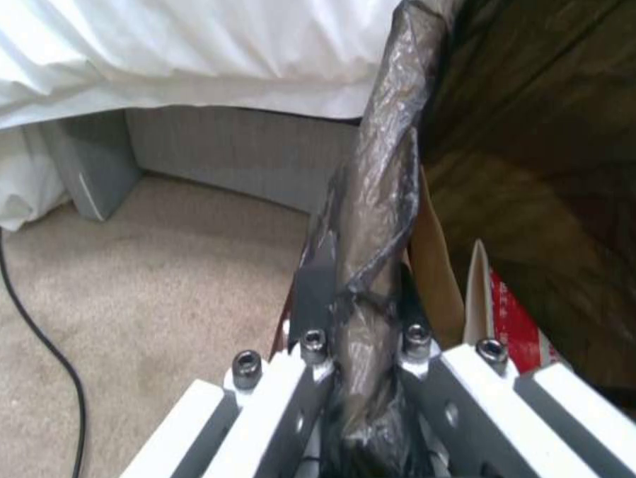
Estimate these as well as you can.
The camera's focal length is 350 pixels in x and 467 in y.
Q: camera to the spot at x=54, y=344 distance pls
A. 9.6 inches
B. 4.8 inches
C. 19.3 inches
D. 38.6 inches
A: C
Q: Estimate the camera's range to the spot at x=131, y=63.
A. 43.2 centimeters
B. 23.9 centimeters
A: A
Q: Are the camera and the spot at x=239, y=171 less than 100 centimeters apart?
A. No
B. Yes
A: B
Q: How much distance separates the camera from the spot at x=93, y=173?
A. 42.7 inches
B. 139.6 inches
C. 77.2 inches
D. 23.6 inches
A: D
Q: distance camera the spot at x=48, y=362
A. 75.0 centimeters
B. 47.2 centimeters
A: B
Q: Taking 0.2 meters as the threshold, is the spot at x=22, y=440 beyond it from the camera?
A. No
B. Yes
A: B
